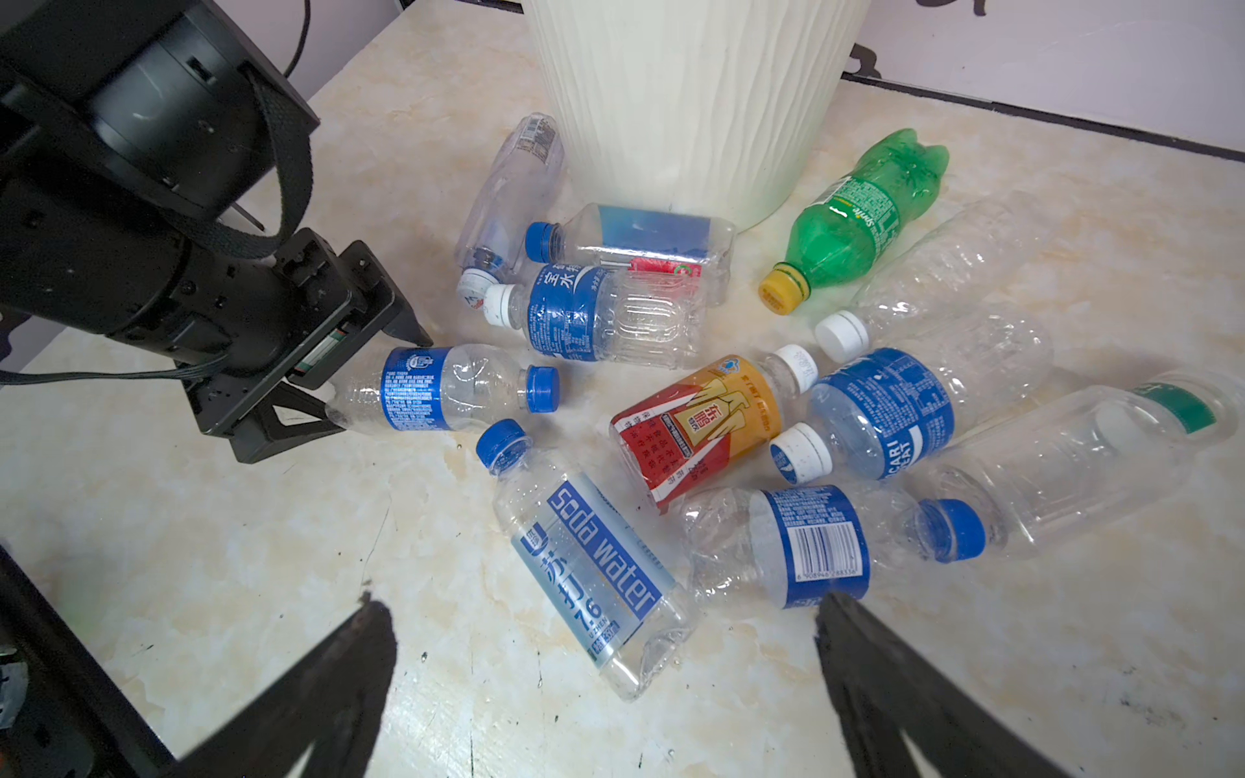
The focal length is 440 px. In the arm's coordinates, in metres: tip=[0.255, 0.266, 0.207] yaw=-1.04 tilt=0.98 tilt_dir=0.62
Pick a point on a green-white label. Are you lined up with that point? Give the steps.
Green-white label: at (858, 198)
Where the gripper would land if lowered straight down: (639, 622)
Gap right in the image ≈ 0.164 m
Gap up in the image ≈ 0.238 m
Image right, in the arm's axes = (cos(yaw), sin(yaw)) = (cos(-1.04), sin(-1.04)) = (0.506, -0.862)
Image up, in the arm's axes = (-sin(yaw), cos(yaw)) = (0.862, 0.506)
Move = gap right * image right + gap up * image up = 0.164 * (0.506, -0.862) + 0.238 * (0.862, 0.506) = (0.288, -0.021) m
Target = tip + move = (0.255, 0.266) + (0.288, -0.021) = (0.543, 0.245) m
Length of the move = sqrt(0.288^2 + (-0.021)^2) = 0.289 m
Lined up (within 0.02 m)? 0.289 >= 0.02, so no
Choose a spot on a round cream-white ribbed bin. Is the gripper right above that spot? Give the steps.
Round cream-white ribbed bin: at (689, 87)
Where the gripper would land if lowered straight down: (639, 622)
Gap right in the image ≈ 0.047 m
Gap up in the image ≈ 0.253 m
Image right, in the arm's axes = (cos(yaw), sin(yaw)) = (cos(-1.04), sin(-1.04)) = (0.506, -0.862)
Image up, in the arm's axes = (-sin(yaw), cos(yaw)) = (0.862, 0.506)
Move = gap right * image right + gap up * image up = 0.047 * (0.506, -0.862) + 0.253 * (0.862, 0.506) = (0.242, 0.088) m
Target = tip + move = (0.255, 0.266) + (0.242, 0.088) = (0.497, 0.354) m
Length of the move = sqrt(0.242^2 + 0.088^2) = 0.258 m
Lined up (within 0.02 m)? 0.258 >= 0.02, so no
